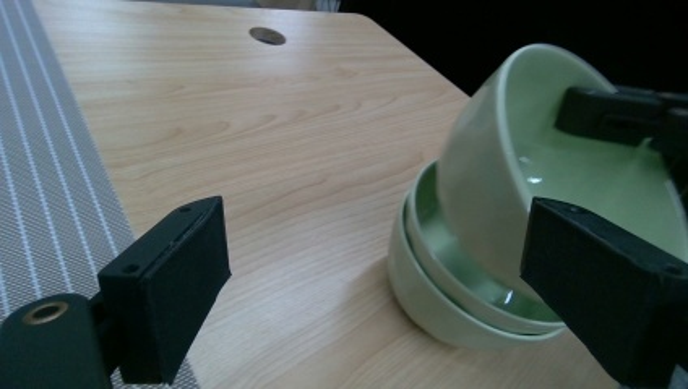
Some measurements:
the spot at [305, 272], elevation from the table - 0 millimeters
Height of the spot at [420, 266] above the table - 59 millimeters
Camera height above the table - 210 millimeters
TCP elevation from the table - 131 millimeters
